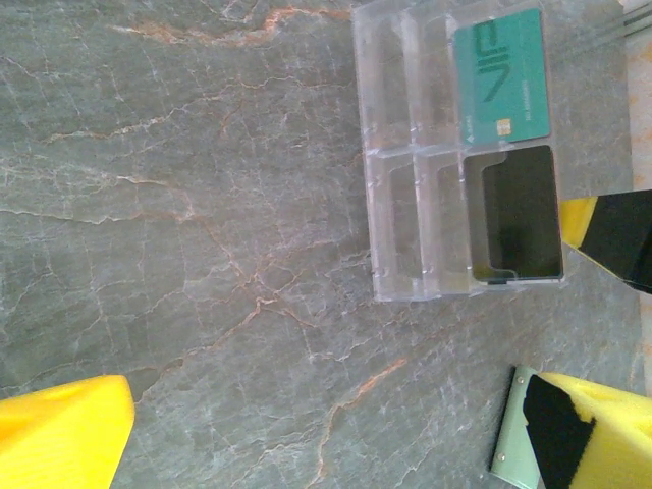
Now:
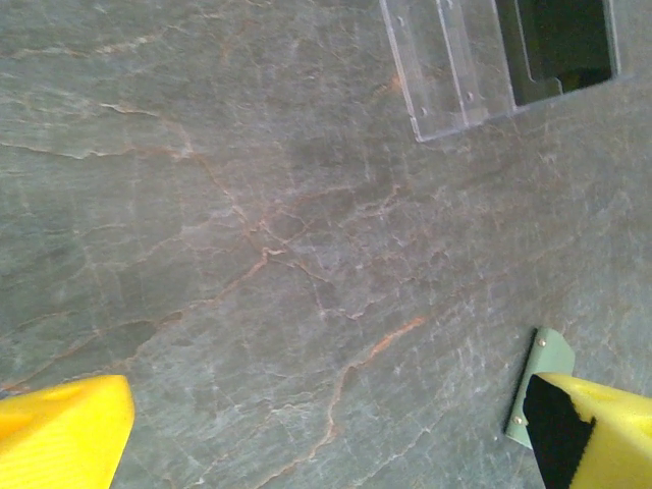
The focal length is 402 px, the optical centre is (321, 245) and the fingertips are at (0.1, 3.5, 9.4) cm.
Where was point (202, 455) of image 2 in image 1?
out of view
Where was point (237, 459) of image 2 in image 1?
out of view
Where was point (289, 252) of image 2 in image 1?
[280, 301]
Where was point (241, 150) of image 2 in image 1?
[238, 211]
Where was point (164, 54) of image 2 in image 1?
[172, 132]
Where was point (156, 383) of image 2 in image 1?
[158, 426]
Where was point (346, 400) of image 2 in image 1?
[335, 440]
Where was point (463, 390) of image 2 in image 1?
[446, 428]
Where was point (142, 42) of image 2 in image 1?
[153, 123]
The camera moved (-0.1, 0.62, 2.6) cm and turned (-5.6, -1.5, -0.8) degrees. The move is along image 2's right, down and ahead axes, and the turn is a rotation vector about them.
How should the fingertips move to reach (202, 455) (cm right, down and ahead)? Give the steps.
Match in image 1: out of view, so can't triangulate
Estimated depth ≈ 20.4 cm
Right of the camera ≈ -6.1 cm
Down from the camera ≈ 10.8 cm
Offset = (right, down, depth) - fingertips = (-6.1, 10.8, 20.4) - (0.1, 3.5, 9.4) = (-6.2, 7.3, 11.0) cm
Between the fingers? no
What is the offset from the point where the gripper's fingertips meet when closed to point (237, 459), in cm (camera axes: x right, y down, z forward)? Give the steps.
Match in image 1: out of view, so can't triangulate
Estimated depth ≈ 21.5 cm
Right of the camera ≈ -4.5 cm
Down from the camera ≈ 11.6 cm
Offset = (right, down, depth) - fingertips = (-4.5, 11.6, 21.5) - (0.1, 3.5, 9.4) = (-4.6, 8.1, 12.1) cm
Between the fingers? no
